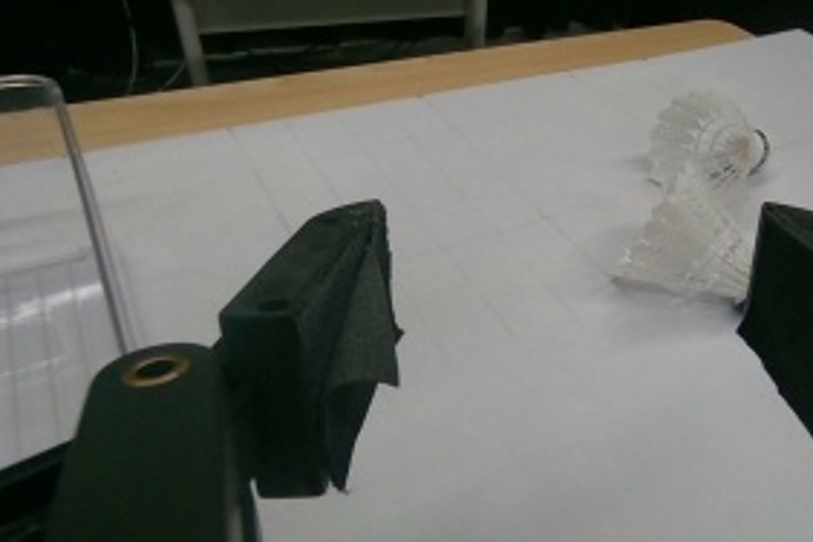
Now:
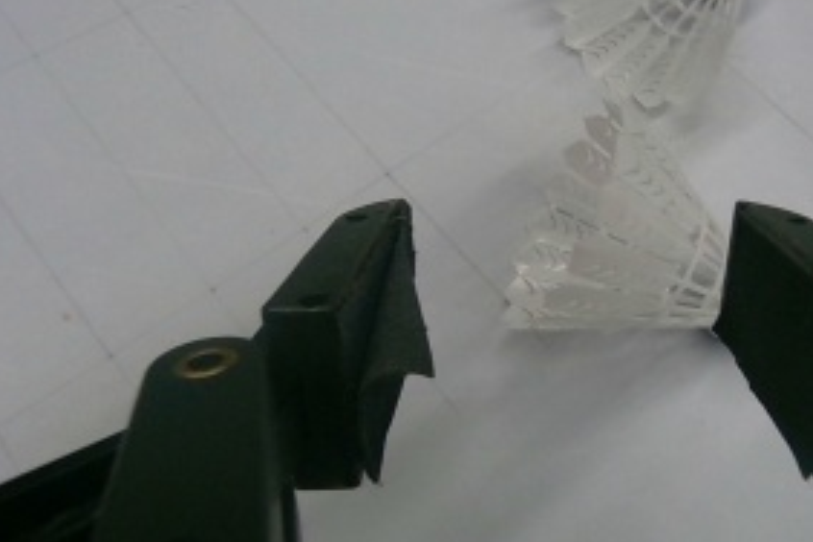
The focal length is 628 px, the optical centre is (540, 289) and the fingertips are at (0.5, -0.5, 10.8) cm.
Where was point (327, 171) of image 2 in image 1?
[511, 211]
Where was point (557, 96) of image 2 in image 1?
[646, 200]
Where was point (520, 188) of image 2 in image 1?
[623, 234]
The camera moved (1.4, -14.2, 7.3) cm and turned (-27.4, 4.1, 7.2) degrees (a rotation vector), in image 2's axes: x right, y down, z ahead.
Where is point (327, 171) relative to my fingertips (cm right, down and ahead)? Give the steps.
Same point in image 1: (511, 211)
Lens distortion: small
With the camera's turn undone = (511, 211) rotated by (27.4, -4.1, -7.2) degrees = (421, -135)
Parallax in y = -135 − 171 = -306 px
Pixels from centre = -135 − 289 = -424 px
Depth = (focal length × move down − pixels from centre × move ahead) ÷ parallax = (628 × (-14.2) − (-424) × 7.3) ÷ (-306) = (-8917.6 − (-3095.2)) ÷ (-306) = -5822.4 ÷ (-306) = 19.0 cm
Right of the camera = (x − centre x) × depth ÷ focal length = (327 − 540) × 19.0 ÷ 628 = -6.4 cm
Down from the camera = (y − centre y) × depth ÷ focal length = (171 − 289) × 19.0 ÷ 628 = -3.6 cm
From the fingertips = (right, down, depth) − fingertips = (-6.4, -3.6, 19.0) − (0.5, -0.5, 10.8) = (-6.9, -3.1, 8.2) cm
Would closing now pinch that exact spot? no
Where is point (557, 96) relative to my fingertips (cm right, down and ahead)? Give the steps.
Same point in image 1: (646, 200)
Lens distortion: small
With the camera's turn undone = (646, 200) rotated by (27.4, -4.1, -7.2) degrees = (581, -168)
Parallax in y = -168 − 96 = -264 px
Pixels from centre = -168 − 289 = -457 px
Depth = (focal length × move down − pixels from centre × move ahead) ÷ parallax = (628 × (-14.2) − (-457) × 7.3) ÷ (-264) = (-8917.6 − (-3336.1)) ÷ (-264) = -5581.5 ÷ (-264) = 21.1 cm
Right of the camera = (x − centre x) × depth ÷ focal length = (557 − 540) × 21.1 ÷ 628 = 0.6 cm
Down from the camera = (y − centre y) × depth ÷ focal length = (96 − 289) × 21.1 ÷ 628 = -6.5 cm
From the fingertips = (right, down, depth) − fingertips = (0.6, -6.5, 21.1) − (0.5, -0.5, 10.8) = (0.1, -6.0, 10.3) cm
Would closing now pinch that exact spot? no
